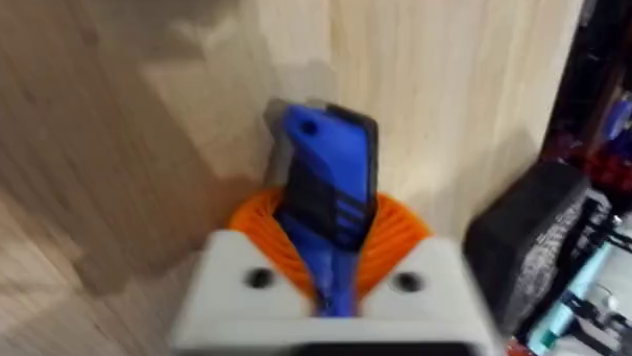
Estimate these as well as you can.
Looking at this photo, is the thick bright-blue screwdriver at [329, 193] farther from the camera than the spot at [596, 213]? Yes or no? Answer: No.
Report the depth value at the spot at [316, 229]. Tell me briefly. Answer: From the lens, the spot at [316, 229] is about 17.4 cm away.
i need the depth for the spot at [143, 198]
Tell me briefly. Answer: The spot at [143, 198] sits 15.2 cm from the camera.
